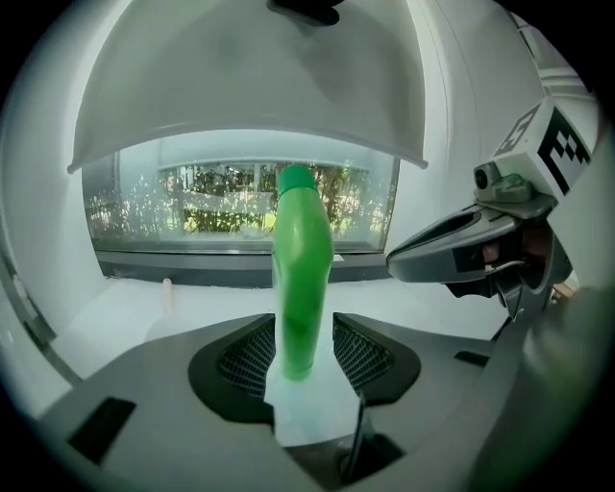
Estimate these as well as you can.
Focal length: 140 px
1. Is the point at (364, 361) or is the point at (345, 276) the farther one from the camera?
the point at (345, 276)
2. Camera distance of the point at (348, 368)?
7.5 centimeters
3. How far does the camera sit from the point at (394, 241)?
42.2 centimeters
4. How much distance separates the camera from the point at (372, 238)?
46.4 centimeters
